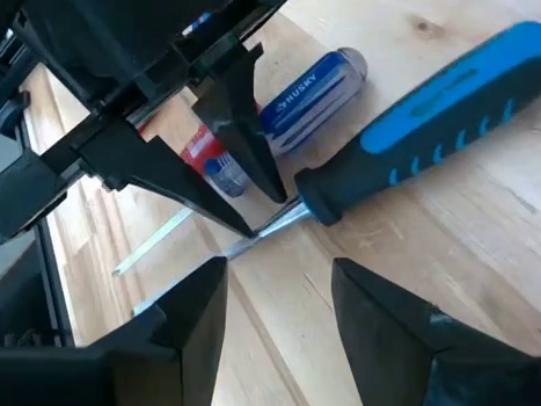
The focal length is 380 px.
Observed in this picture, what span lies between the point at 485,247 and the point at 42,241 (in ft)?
1.131

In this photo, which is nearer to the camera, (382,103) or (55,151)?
(55,151)

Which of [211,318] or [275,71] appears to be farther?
[275,71]

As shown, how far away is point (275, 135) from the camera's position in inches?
8.20

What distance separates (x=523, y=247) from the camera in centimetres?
15.9

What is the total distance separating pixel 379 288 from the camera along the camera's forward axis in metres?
0.084

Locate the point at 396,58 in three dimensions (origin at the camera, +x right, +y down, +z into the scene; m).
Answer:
(0.070, -0.081, 0.214)

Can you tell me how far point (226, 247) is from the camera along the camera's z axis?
22.9 centimetres

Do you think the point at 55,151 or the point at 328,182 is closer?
the point at 55,151

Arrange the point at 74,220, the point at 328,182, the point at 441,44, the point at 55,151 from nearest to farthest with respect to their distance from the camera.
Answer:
1. the point at 55,151
2. the point at 328,182
3. the point at 441,44
4. the point at 74,220

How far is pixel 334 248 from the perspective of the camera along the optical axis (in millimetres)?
197

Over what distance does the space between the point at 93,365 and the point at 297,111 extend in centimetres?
18.6

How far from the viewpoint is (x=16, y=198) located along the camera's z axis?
5.38 inches

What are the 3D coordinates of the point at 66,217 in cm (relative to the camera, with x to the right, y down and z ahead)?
(-18.3, 1.3, 32.2)

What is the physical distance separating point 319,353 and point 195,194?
9.8cm

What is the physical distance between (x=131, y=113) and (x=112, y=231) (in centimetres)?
14.8

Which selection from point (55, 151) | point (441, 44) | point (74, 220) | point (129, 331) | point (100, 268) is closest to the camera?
point (129, 331)

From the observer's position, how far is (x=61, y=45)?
0.424ft

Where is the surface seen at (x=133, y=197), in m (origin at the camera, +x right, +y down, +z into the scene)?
(-0.107, -0.004, 0.286)

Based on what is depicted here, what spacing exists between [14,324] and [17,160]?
23.8cm

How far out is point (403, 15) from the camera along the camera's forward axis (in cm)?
22.1

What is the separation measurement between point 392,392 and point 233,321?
149mm

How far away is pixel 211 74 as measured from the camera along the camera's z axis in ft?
0.570
